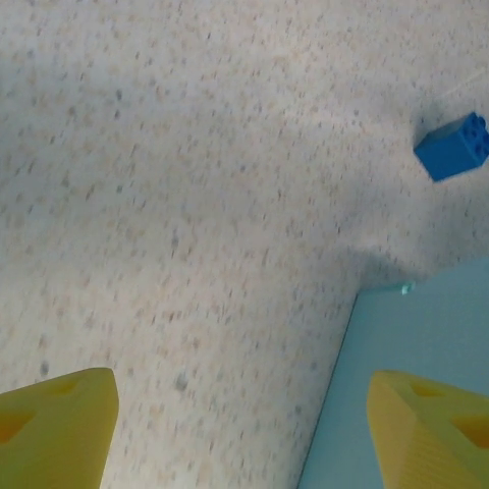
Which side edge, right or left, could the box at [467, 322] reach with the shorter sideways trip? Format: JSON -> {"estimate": "right"}
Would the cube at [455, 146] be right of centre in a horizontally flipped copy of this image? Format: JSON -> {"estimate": "no"}
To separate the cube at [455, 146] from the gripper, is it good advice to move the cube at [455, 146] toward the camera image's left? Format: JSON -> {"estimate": "no"}
